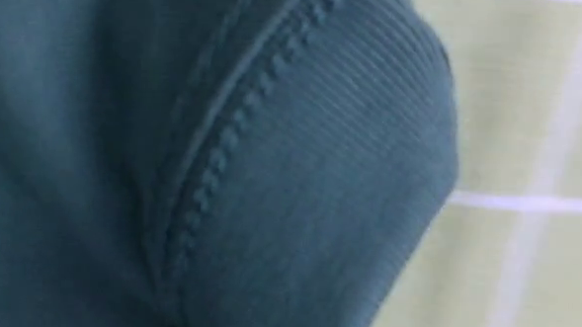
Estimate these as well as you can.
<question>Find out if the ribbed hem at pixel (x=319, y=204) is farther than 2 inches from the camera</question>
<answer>Yes.</answer>
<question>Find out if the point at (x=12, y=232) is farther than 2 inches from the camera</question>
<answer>Yes.</answer>
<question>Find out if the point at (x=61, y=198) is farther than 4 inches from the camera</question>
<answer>Yes.</answer>
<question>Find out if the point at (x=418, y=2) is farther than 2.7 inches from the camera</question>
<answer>Yes.</answer>
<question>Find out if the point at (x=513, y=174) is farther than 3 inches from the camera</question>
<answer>Yes.</answer>
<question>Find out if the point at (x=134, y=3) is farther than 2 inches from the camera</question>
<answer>Yes.</answer>
